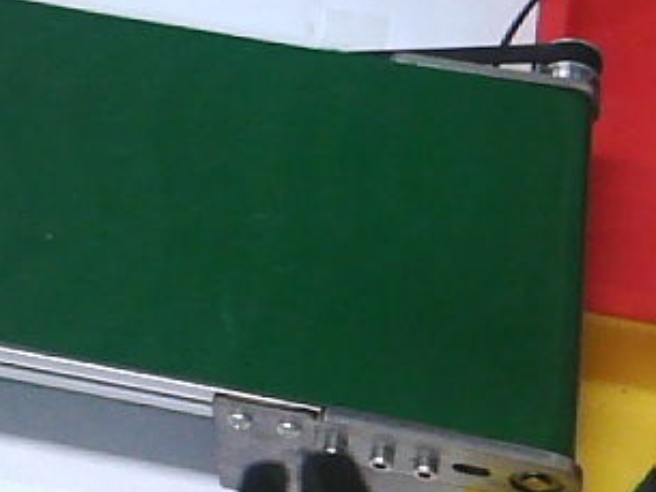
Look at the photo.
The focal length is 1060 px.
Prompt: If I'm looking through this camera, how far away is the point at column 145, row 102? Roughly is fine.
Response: The camera is 0.39 metres from the point at column 145, row 102.

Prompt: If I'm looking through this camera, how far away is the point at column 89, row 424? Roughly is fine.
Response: The camera is 0.39 metres from the point at column 89, row 424.

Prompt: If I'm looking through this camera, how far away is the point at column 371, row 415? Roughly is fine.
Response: The camera is 0.32 metres from the point at column 371, row 415.

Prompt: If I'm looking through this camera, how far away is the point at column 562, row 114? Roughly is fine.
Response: The camera is 0.39 metres from the point at column 562, row 114.

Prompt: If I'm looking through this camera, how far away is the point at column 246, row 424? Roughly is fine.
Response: The camera is 0.33 metres from the point at column 246, row 424.

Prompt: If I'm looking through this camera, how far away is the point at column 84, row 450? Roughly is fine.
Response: The camera is 0.39 metres from the point at column 84, row 450.

